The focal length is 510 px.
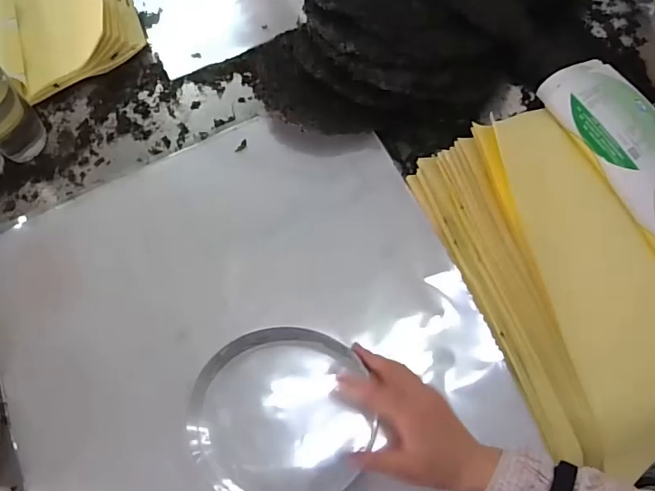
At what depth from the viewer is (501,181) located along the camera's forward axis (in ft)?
1.649

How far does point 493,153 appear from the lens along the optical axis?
50.8cm

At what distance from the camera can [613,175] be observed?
0.541 meters

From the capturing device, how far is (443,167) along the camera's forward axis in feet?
1.764

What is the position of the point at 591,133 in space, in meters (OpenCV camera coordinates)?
(0.334, -0.131, 0.557)

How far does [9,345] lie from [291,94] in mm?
455

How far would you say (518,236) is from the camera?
0.499 m

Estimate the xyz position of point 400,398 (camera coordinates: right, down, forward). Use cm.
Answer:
(6.6, 13.1, 42.3)

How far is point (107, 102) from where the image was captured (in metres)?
0.652

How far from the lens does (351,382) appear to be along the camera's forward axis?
0.429m

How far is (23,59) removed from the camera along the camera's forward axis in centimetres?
66.2

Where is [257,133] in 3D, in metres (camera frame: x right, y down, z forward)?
(-0.083, -0.137, 0.604)

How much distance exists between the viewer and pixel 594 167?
55.5 cm

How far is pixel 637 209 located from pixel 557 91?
17.7 cm
